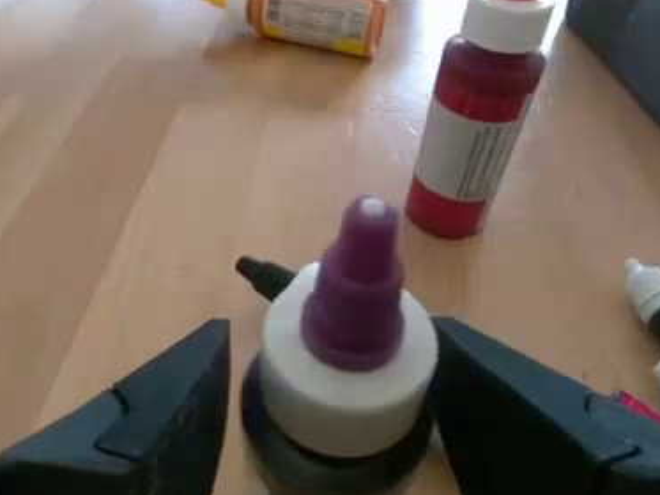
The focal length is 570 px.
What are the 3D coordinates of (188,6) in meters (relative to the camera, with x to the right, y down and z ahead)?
(-0.100, -0.170, 0.394)

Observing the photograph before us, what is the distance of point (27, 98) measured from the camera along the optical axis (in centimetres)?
29.3

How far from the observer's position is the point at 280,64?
0.343 meters

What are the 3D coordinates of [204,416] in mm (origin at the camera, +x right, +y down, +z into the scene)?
(-16, 22, 72)

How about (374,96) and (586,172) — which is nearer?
(586,172)

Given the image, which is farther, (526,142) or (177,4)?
(177,4)

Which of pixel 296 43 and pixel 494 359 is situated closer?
pixel 494 359

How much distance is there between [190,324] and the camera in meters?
0.200

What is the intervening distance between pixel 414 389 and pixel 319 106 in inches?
9.85

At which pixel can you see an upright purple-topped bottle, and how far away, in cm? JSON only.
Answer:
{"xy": [349, 365], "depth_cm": 8.1}

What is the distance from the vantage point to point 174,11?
385 mm

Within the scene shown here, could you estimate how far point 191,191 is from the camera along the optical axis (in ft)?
0.825

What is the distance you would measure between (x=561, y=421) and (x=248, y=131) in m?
0.244

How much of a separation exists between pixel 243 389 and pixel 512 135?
0.163 meters

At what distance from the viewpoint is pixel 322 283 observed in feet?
0.260

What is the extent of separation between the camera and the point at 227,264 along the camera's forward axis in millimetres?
222

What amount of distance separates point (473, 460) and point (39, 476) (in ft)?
0.226

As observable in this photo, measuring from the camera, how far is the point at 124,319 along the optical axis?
198 mm
